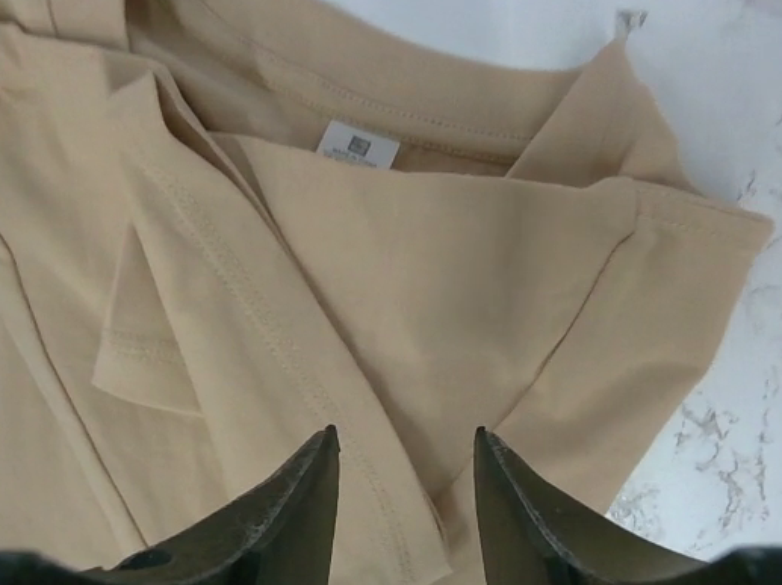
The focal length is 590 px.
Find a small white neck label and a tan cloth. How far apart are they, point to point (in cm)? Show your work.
Small white neck label: at (344, 142), depth ≈ 19.9 cm
Tan cloth: at (215, 292), depth ≈ 19.5 cm
Offset across the image ≈ 6.6 cm
Depth offset = 19.9 - 19.5 = 0.4 cm
Total distance = sqrt(offset across the image^2 + depth offset^2) = sqrt(6.6^2 + 0.4^2) = 6.6 cm
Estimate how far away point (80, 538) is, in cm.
23.5
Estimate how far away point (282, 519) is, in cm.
9.1
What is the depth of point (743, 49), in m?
0.18
